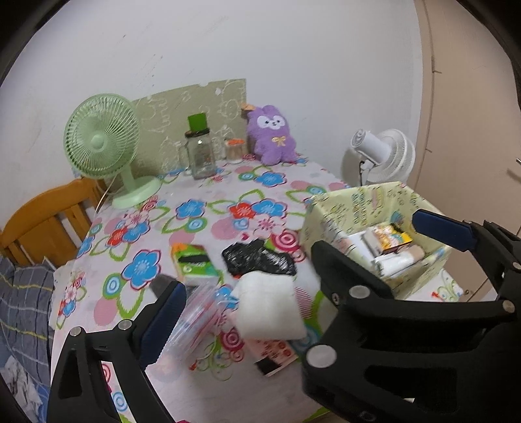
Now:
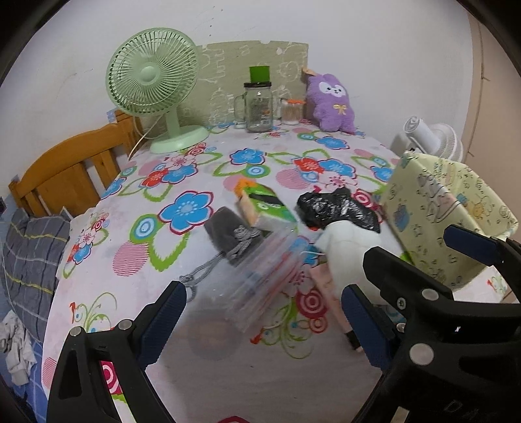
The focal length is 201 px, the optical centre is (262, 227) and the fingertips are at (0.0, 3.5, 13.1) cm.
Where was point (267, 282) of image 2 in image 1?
[194, 326]
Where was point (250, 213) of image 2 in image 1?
[180, 274]
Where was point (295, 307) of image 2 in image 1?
[219, 342]
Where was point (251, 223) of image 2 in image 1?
[182, 281]
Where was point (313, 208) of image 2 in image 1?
[232, 261]
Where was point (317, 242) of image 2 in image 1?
[233, 292]
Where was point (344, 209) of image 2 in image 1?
[258, 259]
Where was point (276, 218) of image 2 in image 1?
[199, 276]
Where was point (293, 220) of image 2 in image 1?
[216, 274]
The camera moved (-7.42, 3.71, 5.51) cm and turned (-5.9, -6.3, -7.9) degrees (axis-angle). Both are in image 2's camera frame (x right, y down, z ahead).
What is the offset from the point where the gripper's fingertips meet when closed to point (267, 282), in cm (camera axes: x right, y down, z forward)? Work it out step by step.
Same point in image 1: (194, 326)
Lens distortion: too large to triangulate
Estimated depth ~ 16.6 cm
Right of the camera = (x - centre x) * depth / focal length = (267 - 262) * 16.6 / 201 = 0.4 cm
Down from the camera = (y - centre y) * depth / focal length = (282 - 227) * 16.6 / 201 = 4.5 cm
From the fingertips = (right, down, depth) - fingertips = (0.4, 4.5, 16.6) - (0.0, 3.5, 13.1) = (0.4, 1.0, 3.5) cm
Between the fingers? no
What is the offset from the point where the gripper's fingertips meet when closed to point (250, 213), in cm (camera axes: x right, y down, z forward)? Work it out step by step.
Same point in image 1: (180, 274)
Lens distortion: too large to triangulate
Estimated depth ~ 20.0 cm
Right of the camera = (x - centre x) * depth / focal length = (250 - 262) * 20.0 / 201 = -1.2 cm
Down from the camera = (y - centre y) * depth / focal length = (213 - 227) * 20.0 / 201 = -1.4 cm
From the fingertips = (right, down, depth) - fingertips = (-1.2, -1.4, 20.0) - (0.0, 3.5, 13.1) = (-1.2, -4.9, 6.9) cm
Between the fingers? no
